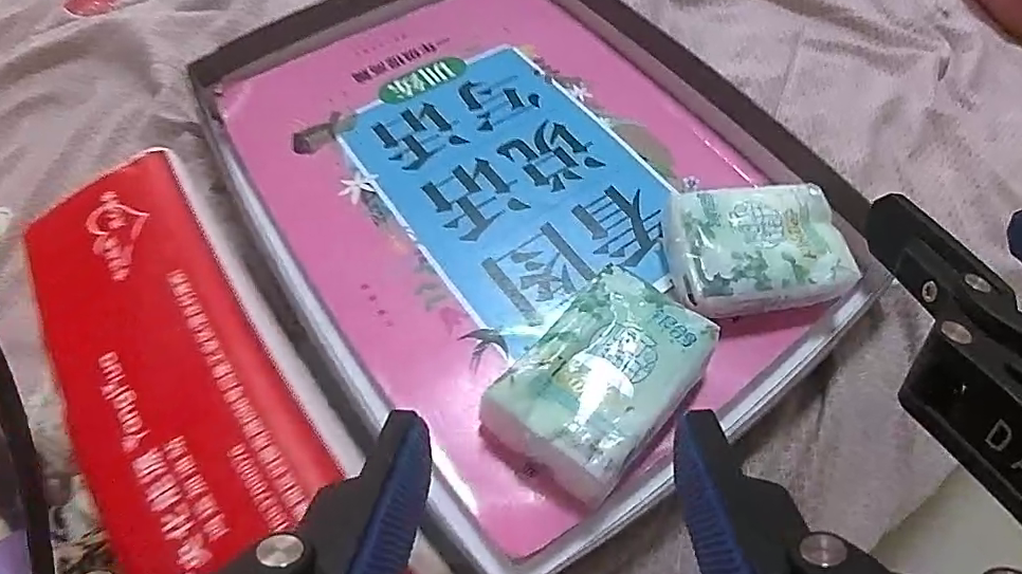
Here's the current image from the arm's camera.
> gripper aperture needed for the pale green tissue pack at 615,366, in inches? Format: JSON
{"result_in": 2.1}
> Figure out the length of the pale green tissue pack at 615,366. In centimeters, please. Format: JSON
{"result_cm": 7.6}
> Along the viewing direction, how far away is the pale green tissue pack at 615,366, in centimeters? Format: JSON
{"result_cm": 22.2}
